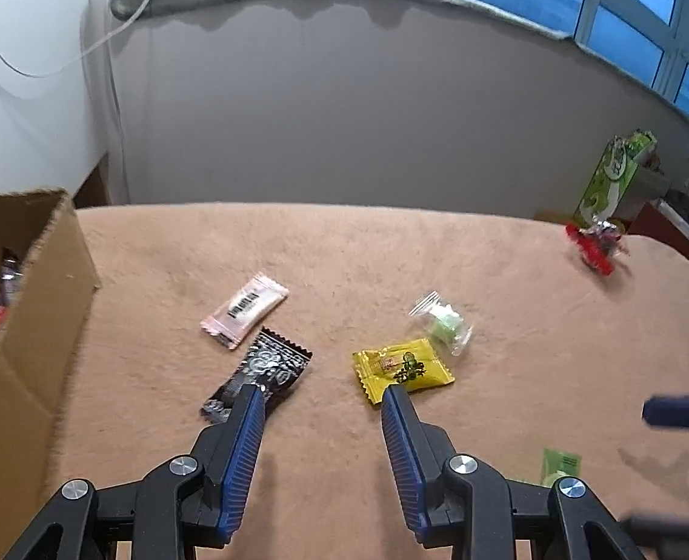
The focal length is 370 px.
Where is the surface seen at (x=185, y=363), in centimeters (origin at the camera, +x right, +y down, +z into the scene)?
(-7.6, 4.0, 16.4)

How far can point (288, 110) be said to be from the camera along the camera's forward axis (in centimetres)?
60.4

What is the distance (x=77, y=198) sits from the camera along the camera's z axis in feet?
1.893

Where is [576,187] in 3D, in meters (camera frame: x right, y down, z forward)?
(0.595, -0.242, 0.801)

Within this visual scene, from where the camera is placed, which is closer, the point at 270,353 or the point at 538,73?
the point at 270,353

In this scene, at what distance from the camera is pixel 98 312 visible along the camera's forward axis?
175 mm

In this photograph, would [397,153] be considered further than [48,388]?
Yes

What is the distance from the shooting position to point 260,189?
707mm

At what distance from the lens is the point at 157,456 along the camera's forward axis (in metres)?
0.129

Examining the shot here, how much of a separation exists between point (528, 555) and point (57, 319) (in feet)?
0.789

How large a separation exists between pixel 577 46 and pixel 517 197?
39.7 cm

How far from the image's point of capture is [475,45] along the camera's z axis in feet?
1.796

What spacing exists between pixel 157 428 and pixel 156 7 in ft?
2.024

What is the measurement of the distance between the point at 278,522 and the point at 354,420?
5.7cm

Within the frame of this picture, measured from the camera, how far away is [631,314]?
24.3 centimetres

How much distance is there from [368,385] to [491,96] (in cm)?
67.0

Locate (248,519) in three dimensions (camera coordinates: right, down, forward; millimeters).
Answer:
(-36, 92, 119)

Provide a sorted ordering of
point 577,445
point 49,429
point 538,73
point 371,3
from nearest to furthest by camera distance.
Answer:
point 49,429 < point 577,445 < point 371,3 < point 538,73

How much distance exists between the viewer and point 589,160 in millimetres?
744

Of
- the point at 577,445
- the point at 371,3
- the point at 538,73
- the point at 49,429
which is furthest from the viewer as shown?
the point at 538,73

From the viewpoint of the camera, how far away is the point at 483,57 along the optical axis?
1.851ft

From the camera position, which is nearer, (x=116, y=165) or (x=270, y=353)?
(x=270, y=353)

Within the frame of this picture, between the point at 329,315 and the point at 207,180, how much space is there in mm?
581
